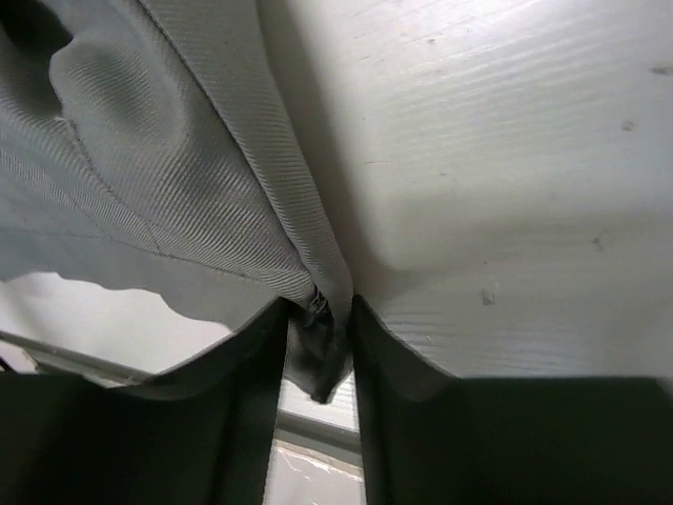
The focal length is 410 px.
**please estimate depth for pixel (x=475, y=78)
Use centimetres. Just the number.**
8.7

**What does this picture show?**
Two black gripper fingers are pinching the edge of a grey piece of fabric over a pale, worn surface.

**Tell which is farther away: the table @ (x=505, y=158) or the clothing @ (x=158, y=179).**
clothing

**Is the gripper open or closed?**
Closed on the fabric

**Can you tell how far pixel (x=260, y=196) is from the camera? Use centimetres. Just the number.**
11.6

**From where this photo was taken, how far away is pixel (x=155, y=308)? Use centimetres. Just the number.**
24.2

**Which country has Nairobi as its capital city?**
Nairobi is the capital of Kenya.

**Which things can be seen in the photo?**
Grey fabric, black gripper fingers, pale worn surface

